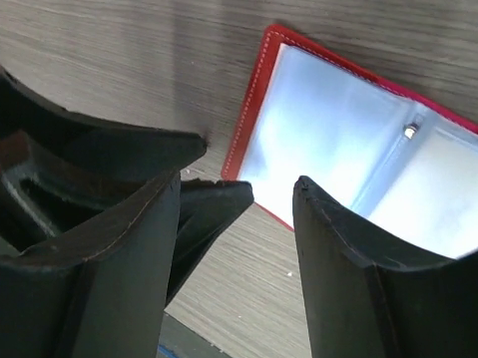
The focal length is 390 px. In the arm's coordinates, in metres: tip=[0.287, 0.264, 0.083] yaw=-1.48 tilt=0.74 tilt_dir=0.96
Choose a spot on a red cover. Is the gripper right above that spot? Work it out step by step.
Red cover: pixel (276, 34)
Going straight down, the gripper lands at: (302, 130)
Error right in the image ~ -0.020 m
Error up in the image ~ 0.044 m
Image right, in the arm's axes = (cos(yaw), sin(yaw)) = (cos(-1.48), sin(-1.48)) = (0.091, -0.996)
Image up, in the arm's axes = (-sin(yaw), cos(yaw)) = (0.996, 0.091)
Move = error right * image right + error up * image up = -0.020 * (0.091, -0.996) + 0.044 * (0.996, 0.091) = (0.042, 0.024) m
Goal = tip + move = (0.287, 0.264) + (0.042, 0.024) = (0.329, 0.288) m
Length of the move = sqrt(0.042**2 + 0.024**2) = 0.048 m
Lined up (within 0.02 m)? 0.048 >= 0.02, so no
